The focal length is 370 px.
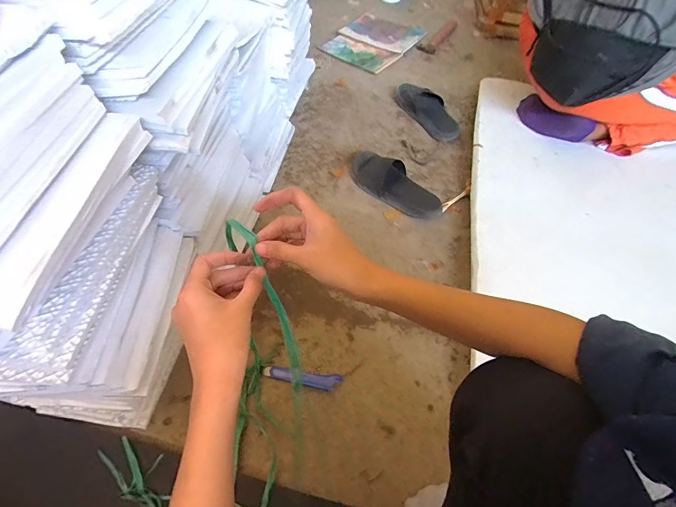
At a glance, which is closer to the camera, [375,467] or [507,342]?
[507,342]

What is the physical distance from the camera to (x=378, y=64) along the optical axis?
1327mm

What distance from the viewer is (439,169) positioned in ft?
3.365

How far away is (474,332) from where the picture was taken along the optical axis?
0.319m

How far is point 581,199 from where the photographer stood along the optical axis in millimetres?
913

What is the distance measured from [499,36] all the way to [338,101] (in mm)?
786

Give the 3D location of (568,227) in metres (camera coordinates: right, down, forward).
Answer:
(0.563, -0.063, 0.908)

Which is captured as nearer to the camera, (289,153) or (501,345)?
(501,345)

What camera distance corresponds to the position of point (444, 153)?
105.4 centimetres

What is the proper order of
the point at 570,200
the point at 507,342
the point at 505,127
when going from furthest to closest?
the point at 505,127, the point at 570,200, the point at 507,342

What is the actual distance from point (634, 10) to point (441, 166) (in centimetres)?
48.6

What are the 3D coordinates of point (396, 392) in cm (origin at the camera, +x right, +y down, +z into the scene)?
(10.6, 25.3, 68.0)

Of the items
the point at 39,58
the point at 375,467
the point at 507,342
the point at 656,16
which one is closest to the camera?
the point at 507,342

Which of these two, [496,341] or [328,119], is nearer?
[496,341]

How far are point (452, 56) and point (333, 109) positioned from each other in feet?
1.846

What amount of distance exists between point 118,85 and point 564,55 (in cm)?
89.4

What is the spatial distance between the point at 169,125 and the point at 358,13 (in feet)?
4.694

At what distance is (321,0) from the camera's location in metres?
1.623

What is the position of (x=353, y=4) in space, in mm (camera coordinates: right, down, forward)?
(66, -1079, 1613)

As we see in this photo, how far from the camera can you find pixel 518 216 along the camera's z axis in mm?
929

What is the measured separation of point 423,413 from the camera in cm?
65.9

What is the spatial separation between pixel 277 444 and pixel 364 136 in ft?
2.773

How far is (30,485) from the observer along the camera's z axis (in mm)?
573
